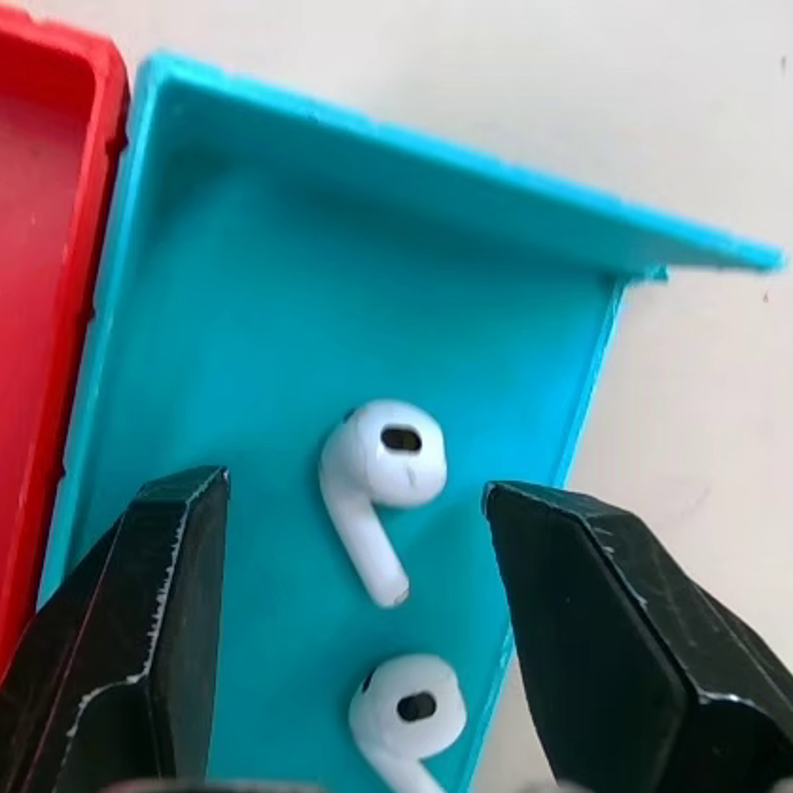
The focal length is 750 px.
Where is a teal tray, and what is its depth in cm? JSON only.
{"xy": [311, 260], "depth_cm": 10.5}
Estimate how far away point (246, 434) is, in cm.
10.9
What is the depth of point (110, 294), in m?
0.083
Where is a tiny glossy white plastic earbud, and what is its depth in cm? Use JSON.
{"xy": [407, 708], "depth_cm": 11.6}
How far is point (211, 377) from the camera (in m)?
0.106
